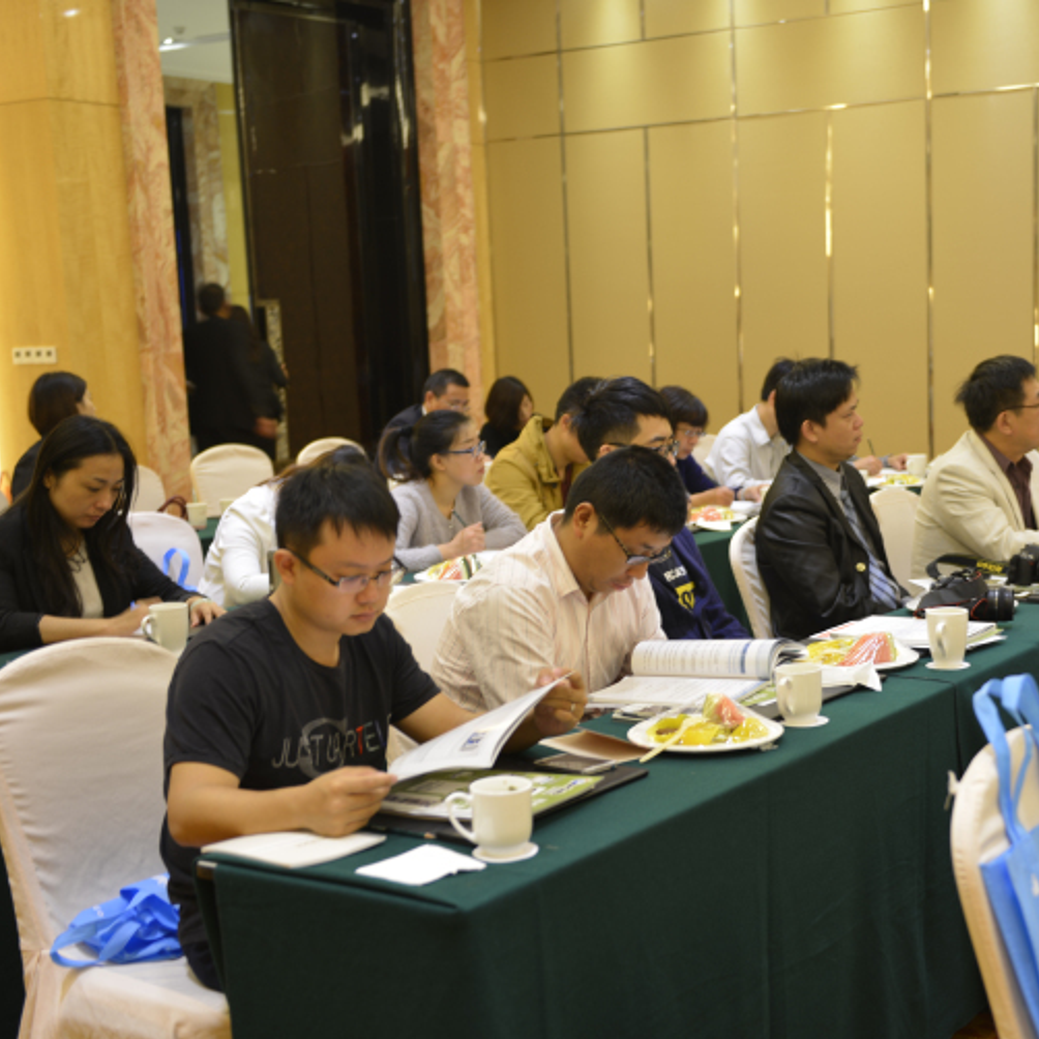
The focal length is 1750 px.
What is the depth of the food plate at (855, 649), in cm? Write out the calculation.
Opposite edges: (807, 651), (917, 652)
True size ≈ 22.1 cm
Size in the image = sqrt((917 - 807)^2 + (652 - 651)^2) = 110 px
Depth = focal length * true size / size in the image = 1750 * 22.1 / 110 = 351.6 cm
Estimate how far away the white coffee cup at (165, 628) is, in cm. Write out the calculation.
Opposite edges: (174, 601), (174, 655)
True size ≈ 11.2 cm
Size in the image = 655 - 601 = 54 px
Depth = focal length * true size / size in the image = 1750 * 11.2 / 54 = 363.0 cm
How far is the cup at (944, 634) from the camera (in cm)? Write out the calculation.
Opposite edges: (946, 606), (946, 670)
True size ≈ 12.5 cm
Size in the image = 670 - 606 = 64 px
Depth = focal length * true size / size in the image = 1750 * 12.5 / 64 = 341.8 cm
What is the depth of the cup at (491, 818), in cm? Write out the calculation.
Opposite edges: (445, 808), (532, 808)
True size ≈ 11.7 cm
Size in the image = 532 - 445 = 87 px
Depth = focal length * true size / size in the image = 1750 * 11.7 / 87 = 235.3 cm
